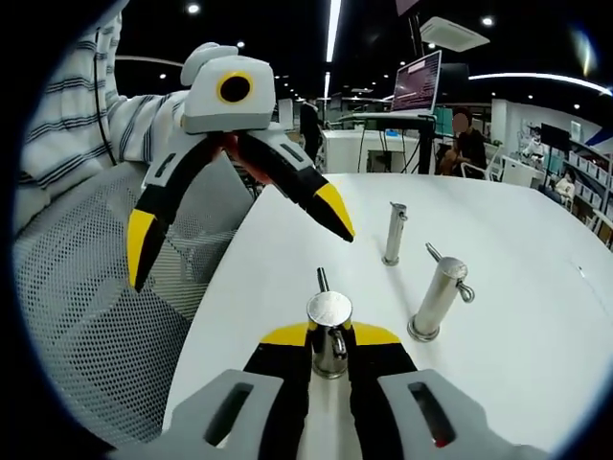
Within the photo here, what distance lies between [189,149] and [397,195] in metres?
0.355

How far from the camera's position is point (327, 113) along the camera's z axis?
180.12 inches

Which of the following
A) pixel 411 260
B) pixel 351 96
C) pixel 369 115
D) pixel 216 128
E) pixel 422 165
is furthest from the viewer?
pixel 351 96

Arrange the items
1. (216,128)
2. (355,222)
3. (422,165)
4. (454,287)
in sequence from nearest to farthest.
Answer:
(454,287), (216,128), (355,222), (422,165)

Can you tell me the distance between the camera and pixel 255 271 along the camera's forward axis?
0.662 ft

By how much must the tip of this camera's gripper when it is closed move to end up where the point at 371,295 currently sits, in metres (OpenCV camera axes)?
(0.041, -0.009, 0.042)

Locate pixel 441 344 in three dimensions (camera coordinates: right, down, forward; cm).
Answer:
(9.1, 8.2, 11.6)

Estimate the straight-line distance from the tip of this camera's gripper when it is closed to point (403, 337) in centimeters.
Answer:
6.1

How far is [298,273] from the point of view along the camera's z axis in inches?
7.79

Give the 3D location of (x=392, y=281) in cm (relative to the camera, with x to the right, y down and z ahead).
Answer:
(6.9, 4.4, 18.1)

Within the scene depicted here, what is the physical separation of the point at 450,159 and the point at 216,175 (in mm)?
2205

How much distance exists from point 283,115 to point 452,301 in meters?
5.929

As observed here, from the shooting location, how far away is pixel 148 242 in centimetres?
8.9

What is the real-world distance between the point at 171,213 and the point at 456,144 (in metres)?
2.326

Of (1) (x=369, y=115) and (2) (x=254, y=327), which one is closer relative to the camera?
(2) (x=254, y=327)

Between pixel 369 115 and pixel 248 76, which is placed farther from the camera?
pixel 369 115

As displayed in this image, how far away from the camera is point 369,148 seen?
1790 mm

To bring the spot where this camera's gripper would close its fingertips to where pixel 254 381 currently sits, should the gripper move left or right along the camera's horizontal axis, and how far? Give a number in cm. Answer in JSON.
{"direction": "left", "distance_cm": 2.6}

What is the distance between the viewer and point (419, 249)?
220 mm

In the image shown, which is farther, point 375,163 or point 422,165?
point 375,163

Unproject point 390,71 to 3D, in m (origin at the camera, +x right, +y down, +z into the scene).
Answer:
(1.777, -4.078, 3.627)

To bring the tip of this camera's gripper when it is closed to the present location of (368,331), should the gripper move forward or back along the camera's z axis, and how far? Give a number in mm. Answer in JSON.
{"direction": "back", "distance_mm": 28}

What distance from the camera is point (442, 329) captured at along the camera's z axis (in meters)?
0.127

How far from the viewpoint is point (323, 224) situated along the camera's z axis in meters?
0.164

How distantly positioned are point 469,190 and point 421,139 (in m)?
0.350

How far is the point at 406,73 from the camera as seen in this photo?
556 mm

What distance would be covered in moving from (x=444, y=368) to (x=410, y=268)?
11.2 cm
